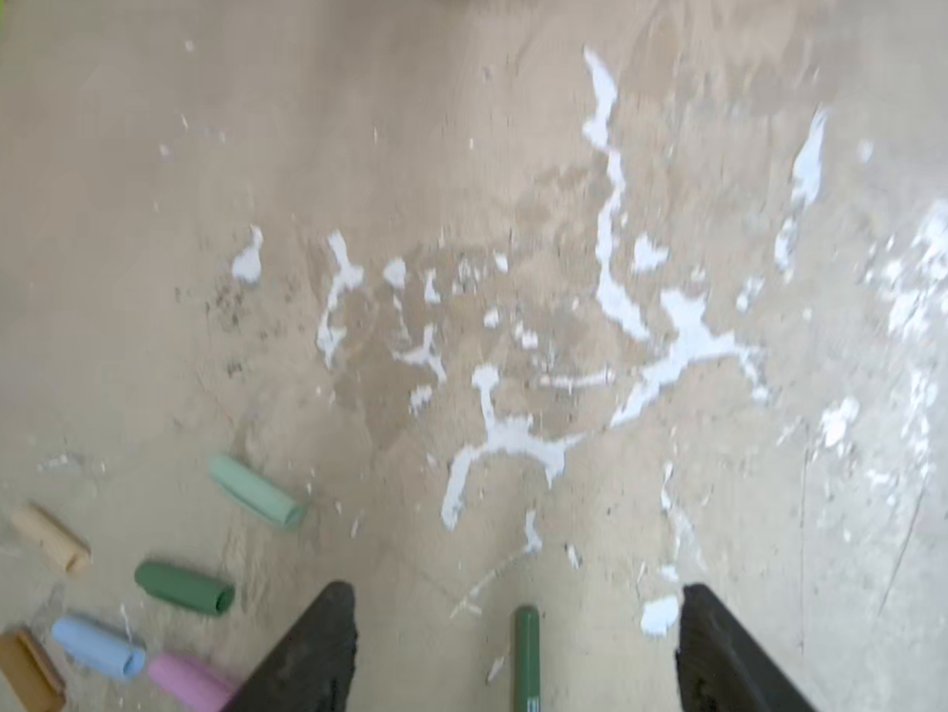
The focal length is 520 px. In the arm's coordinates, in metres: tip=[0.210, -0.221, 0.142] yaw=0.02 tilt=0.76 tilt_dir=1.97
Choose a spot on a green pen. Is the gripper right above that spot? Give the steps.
Green pen: at (528, 690)
Spot straight below the gripper: (614, 526)
Offset right in the image: about -0.036 m
Offset up in the image: about -0.058 m
Image right, in the arm's axes = (cos(yaw), sin(yaw)) = (cos(0.02), sin(0.02)) = (1.000, 0.020)
Image up, in the arm's axes = (-sin(yaw), cos(yaw)) = (-0.020, 1.000)
Move = offset right * image right + offset up * image up = -0.036 * (1.000, 0.020) + (-0.058) * (-0.020, 1.000) = (-0.035, -0.059) m
Target = tip + move = (0.210, -0.221) + (-0.035, -0.059) = (0.175, -0.280) m
Length of the move = sqrt((-0.035)^2 + (-0.059)^2) = 0.069 m
Lined up (within 0.02 m)? 0.069 >= 0.02, so no
